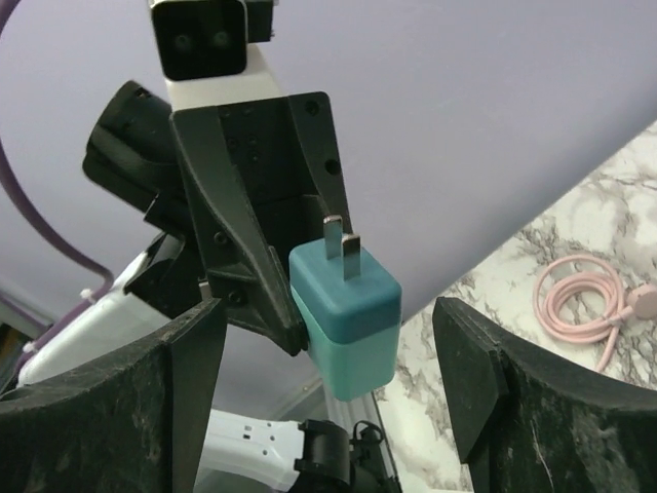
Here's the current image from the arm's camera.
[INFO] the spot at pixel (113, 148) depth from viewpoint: 0.29 metres
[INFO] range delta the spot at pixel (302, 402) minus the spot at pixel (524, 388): 0.75 metres
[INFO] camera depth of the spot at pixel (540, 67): 0.64 metres
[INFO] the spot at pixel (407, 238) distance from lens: 0.74 metres
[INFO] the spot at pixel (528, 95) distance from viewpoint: 0.66 metres
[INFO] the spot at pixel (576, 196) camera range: 0.67 metres
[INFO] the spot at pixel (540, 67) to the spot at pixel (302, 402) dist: 0.69 metres
